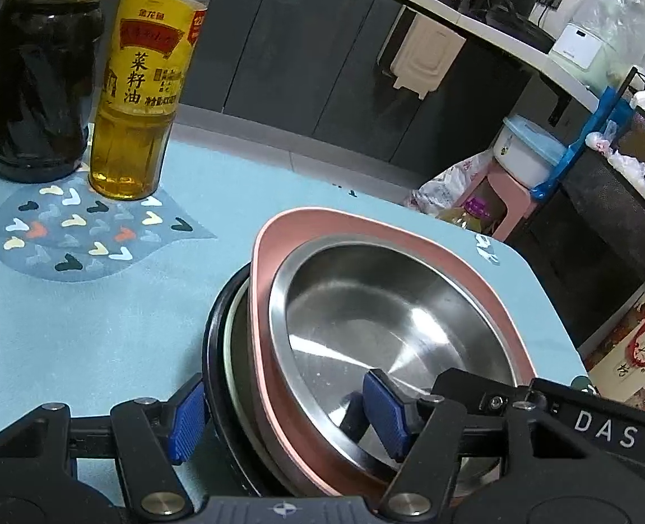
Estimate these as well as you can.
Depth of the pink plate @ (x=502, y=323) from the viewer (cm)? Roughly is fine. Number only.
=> 19
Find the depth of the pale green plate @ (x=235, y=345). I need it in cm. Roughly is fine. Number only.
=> 15
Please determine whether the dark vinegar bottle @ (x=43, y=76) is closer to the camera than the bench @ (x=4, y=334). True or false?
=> False.
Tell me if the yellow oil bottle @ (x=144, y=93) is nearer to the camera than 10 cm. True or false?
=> False.
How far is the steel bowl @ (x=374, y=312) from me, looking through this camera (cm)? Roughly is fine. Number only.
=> 20
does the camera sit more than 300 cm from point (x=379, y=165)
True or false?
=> False.
